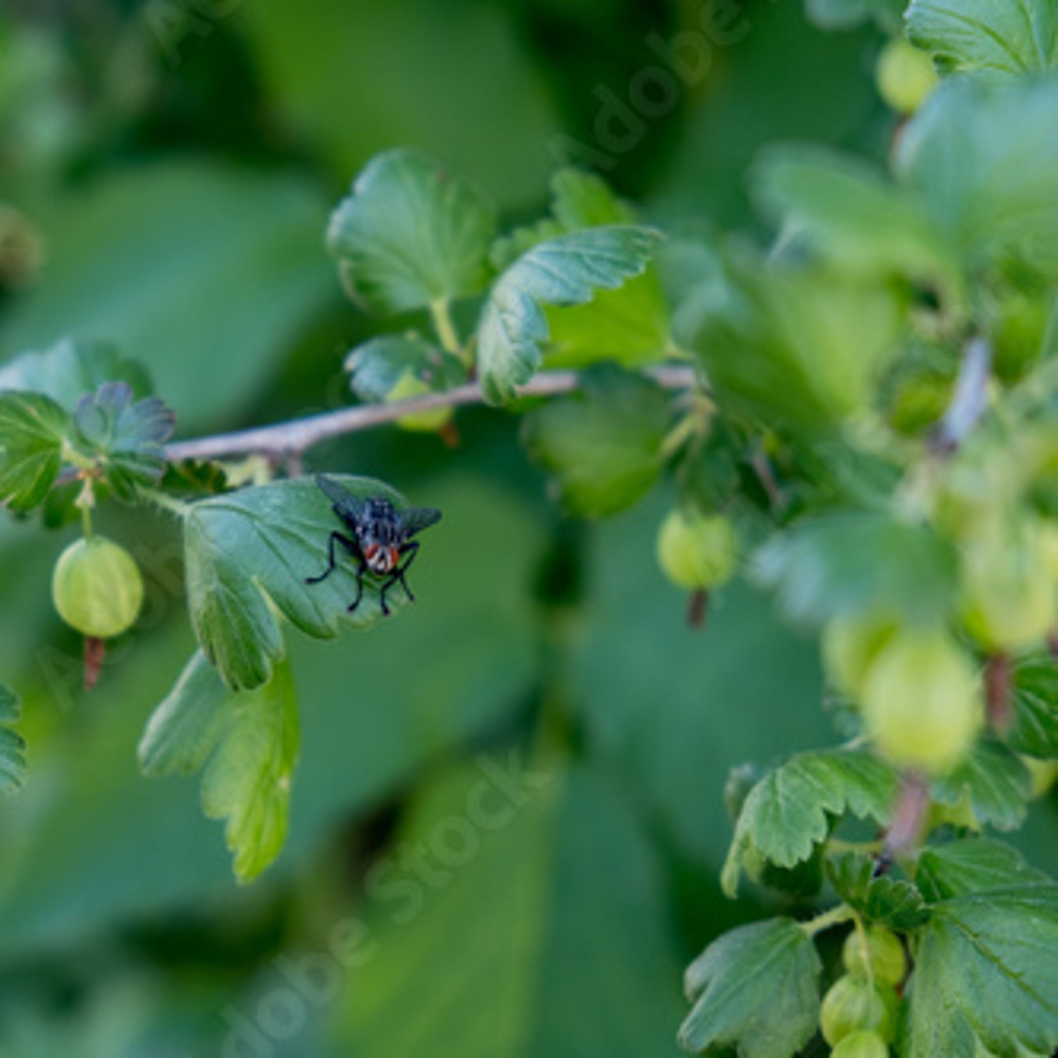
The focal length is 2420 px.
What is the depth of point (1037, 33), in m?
0.232
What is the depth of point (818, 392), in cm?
18.5
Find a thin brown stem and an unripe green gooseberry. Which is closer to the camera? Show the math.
Thin brown stem: pixel (195, 452), depth ≈ 24.0 cm
Unripe green gooseberry: pixel (922, 700), depth ≈ 17.4 cm
Depths: 17.4 < 24.0
Answer: unripe green gooseberry
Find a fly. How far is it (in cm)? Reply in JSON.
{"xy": [376, 538], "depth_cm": 23.0}
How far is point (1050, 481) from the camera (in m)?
0.177
